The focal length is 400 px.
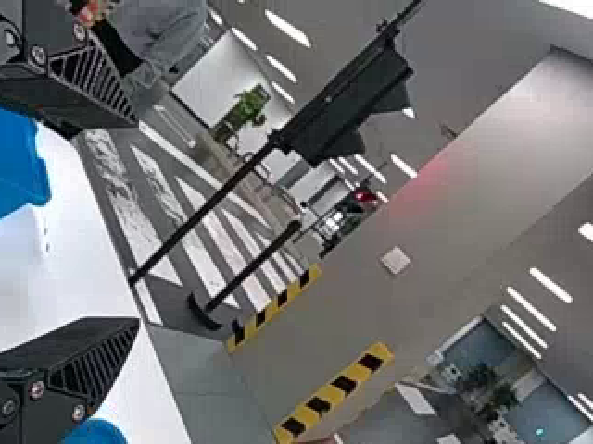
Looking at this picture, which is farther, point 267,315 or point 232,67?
point 232,67

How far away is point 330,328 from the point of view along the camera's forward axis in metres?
2.338

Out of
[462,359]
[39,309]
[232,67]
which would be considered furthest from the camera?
[462,359]

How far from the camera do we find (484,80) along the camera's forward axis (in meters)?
3.255

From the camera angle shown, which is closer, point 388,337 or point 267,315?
point 388,337

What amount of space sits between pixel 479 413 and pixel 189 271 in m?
9.086

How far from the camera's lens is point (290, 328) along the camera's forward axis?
2458 millimetres

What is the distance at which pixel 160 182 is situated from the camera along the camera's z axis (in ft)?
14.065

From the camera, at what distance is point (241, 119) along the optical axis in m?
7.818

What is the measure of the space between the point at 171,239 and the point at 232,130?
606.7cm

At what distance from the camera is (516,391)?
9.283 metres

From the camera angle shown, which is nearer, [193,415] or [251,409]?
[193,415]

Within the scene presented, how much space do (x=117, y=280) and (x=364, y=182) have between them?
7.309m

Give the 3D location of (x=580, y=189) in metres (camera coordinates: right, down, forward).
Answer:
(1.454, -0.167, 2.112)

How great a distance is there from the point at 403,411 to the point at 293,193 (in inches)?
173.14

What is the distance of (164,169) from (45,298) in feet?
15.030

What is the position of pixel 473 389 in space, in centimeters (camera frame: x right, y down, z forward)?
(410.5, 391.0, 952.3)

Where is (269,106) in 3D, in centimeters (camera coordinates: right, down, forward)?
(-54.0, -228.3, 789.6)

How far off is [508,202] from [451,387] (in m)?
8.858

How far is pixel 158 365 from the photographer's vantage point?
549 millimetres

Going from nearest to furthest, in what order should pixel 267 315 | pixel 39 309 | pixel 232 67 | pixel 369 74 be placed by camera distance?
pixel 39 309 < pixel 369 74 < pixel 267 315 < pixel 232 67

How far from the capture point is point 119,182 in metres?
3.310

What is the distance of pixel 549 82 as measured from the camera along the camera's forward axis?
2325 mm
